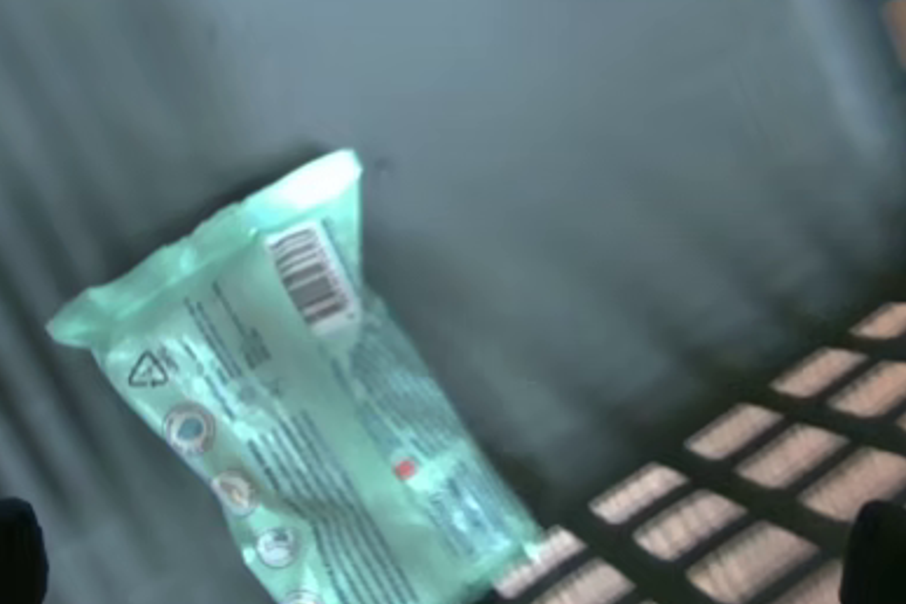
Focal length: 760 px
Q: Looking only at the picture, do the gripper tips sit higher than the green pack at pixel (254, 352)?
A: no
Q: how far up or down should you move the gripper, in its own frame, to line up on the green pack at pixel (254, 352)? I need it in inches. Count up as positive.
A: -1.2
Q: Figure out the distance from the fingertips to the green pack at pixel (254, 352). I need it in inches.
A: 4.3
